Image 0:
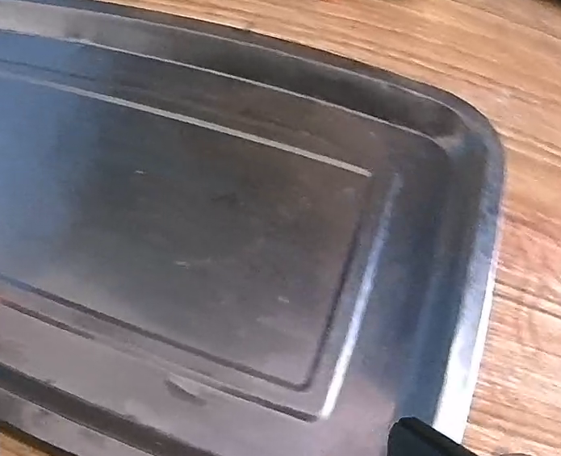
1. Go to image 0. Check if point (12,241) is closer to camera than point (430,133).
yes
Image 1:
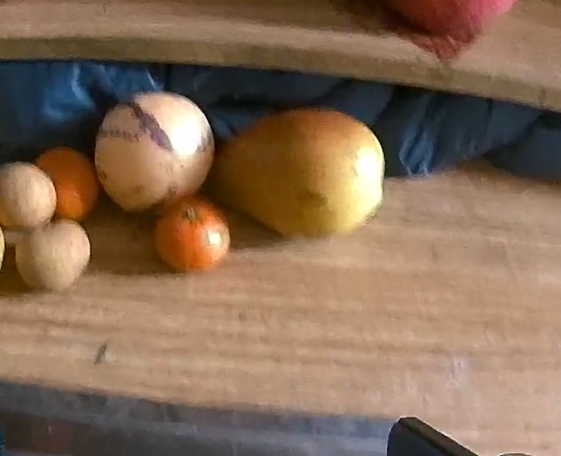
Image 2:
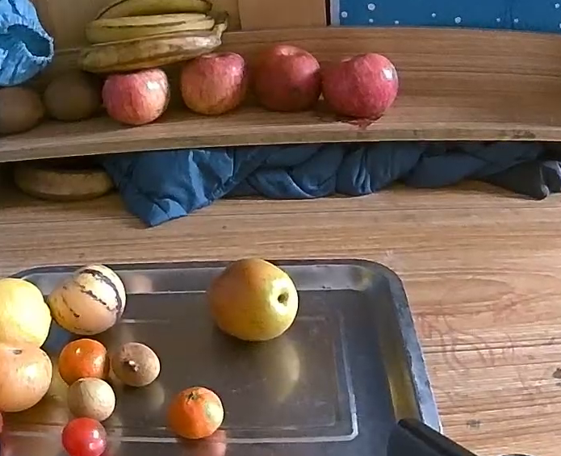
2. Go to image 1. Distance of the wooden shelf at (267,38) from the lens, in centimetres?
approximately 23.8 cm
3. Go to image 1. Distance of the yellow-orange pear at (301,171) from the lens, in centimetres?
approximately 22.2 cm
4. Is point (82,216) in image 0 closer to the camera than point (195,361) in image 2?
yes
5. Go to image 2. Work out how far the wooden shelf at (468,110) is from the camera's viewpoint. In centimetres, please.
approximately 57.1 cm
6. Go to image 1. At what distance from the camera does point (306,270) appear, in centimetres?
approximately 24.5 cm
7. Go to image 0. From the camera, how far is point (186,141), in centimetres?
approximately 25.5 cm
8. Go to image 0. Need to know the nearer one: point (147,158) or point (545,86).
point (147,158)
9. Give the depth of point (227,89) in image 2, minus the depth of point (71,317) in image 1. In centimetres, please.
33.1 cm
